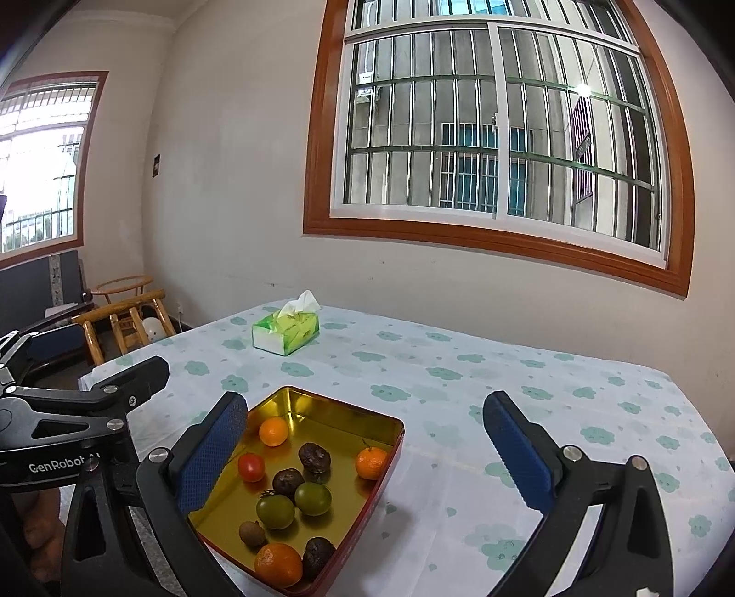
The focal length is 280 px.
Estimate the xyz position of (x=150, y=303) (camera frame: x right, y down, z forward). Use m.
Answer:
(-0.779, -0.032, 0.812)

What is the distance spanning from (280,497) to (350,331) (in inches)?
19.76

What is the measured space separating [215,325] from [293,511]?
59.2cm

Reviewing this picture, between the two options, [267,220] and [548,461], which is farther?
[267,220]

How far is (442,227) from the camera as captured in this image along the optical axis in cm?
86.4

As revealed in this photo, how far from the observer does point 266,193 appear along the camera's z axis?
1.180 m

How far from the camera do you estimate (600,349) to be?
682 millimetres

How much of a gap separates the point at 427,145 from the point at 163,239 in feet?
6.734

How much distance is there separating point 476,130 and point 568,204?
46.2 centimetres

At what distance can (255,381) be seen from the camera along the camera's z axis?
45.4cm

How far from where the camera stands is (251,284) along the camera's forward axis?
1.353 m

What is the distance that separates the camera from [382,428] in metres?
0.324

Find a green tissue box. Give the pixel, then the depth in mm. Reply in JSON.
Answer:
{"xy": [286, 331], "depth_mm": 552}

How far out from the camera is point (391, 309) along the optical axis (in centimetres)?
102.0

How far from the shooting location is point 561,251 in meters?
0.698

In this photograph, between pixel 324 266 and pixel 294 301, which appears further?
pixel 324 266

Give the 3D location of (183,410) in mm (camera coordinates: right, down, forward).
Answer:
(-276, 149, 346)

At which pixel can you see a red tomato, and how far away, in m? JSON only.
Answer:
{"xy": [251, 466], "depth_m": 0.251}

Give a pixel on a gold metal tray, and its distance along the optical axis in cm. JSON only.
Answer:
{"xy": [322, 409], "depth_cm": 35.3}

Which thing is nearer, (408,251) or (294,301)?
(294,301)

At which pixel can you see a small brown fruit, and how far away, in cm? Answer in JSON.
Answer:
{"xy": [251, 533], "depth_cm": 17.9}
